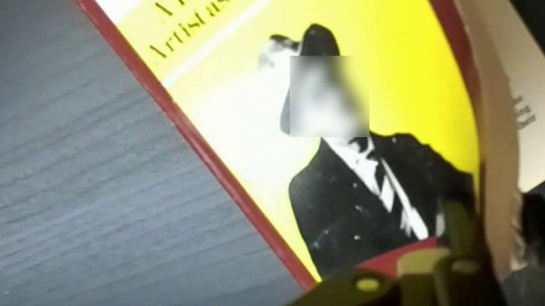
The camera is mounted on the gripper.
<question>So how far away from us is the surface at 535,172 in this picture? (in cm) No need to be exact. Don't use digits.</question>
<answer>Twenty-three centimetres</answer>
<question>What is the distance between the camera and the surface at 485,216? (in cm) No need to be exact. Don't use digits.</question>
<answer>Fifteen centimetres</answer>
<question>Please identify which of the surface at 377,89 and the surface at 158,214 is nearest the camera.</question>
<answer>The surface at 377,89</answer>
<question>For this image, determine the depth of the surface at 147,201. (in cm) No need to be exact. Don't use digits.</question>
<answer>Twenty-six centimetres</answer>
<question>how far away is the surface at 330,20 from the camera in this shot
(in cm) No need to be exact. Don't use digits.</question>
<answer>Seventeen centimetres</answer>
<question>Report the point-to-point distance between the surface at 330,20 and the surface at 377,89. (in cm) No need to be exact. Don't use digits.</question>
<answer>Two centimetres</answer>
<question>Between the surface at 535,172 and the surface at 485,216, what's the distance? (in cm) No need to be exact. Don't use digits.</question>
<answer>Ten centimetres</answer>
